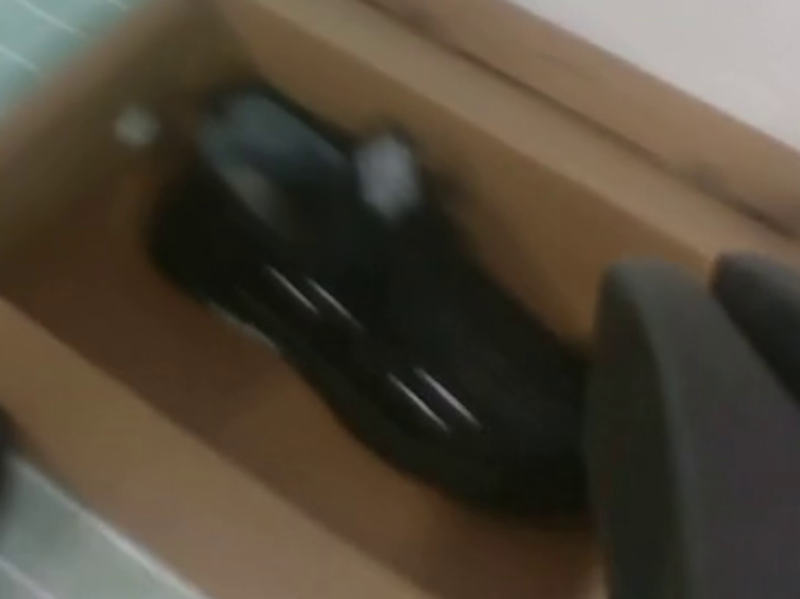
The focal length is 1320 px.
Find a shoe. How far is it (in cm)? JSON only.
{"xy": [310, 234], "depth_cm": 64.0}
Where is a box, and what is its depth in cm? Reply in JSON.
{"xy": [583, 164], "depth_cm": 61.8}
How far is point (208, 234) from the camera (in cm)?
64.9
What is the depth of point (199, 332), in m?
0.659
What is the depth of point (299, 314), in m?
0.634
